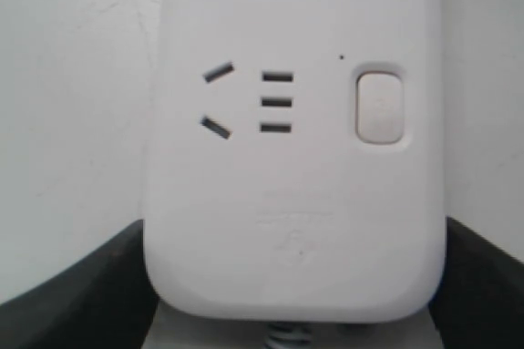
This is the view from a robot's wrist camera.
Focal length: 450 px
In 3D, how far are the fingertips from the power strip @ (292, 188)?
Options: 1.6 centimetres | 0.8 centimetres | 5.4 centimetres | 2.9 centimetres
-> 2.9 centimetres
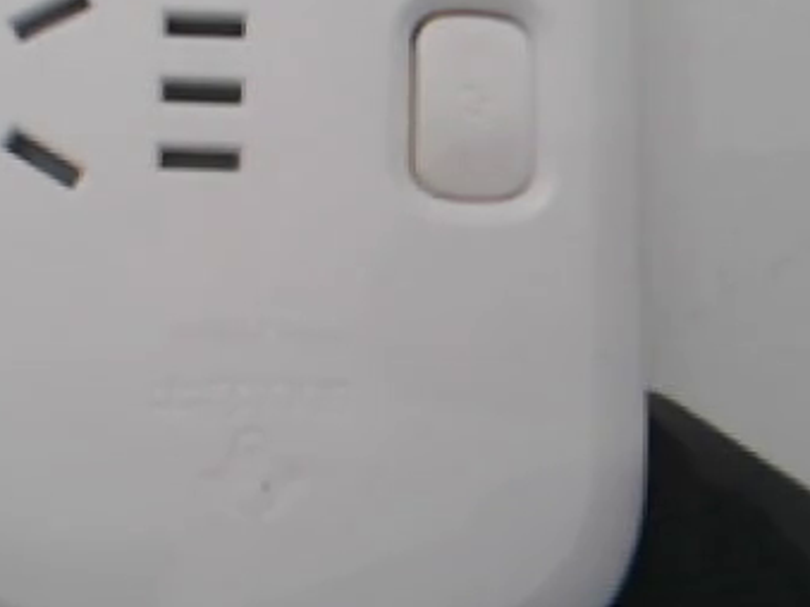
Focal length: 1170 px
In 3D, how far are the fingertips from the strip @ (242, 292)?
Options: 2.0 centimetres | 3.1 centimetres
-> 3.1 centimetres
